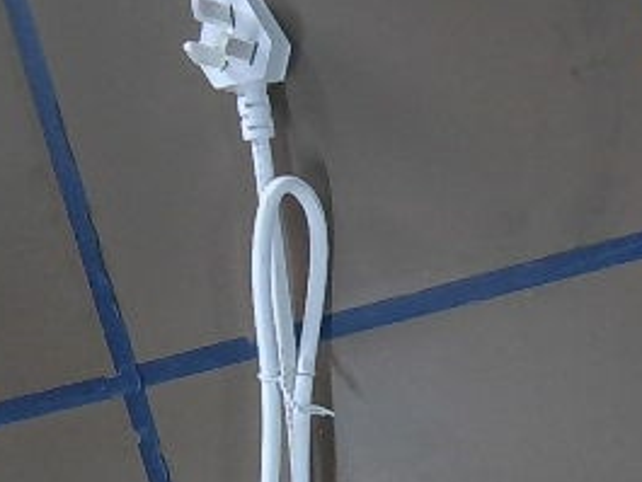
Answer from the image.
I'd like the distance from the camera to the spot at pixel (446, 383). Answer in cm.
About 43.4 cm from the camera.
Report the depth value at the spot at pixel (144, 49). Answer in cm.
I'd say 46.0 cm.
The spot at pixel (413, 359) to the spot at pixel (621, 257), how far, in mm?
Estimated: 90 mm.
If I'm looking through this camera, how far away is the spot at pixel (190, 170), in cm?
It's about 45.9 cm away.
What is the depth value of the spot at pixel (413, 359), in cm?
The spot at pixel (413, 359) sits about 43.7 cm away.
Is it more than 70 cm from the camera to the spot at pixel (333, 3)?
nope
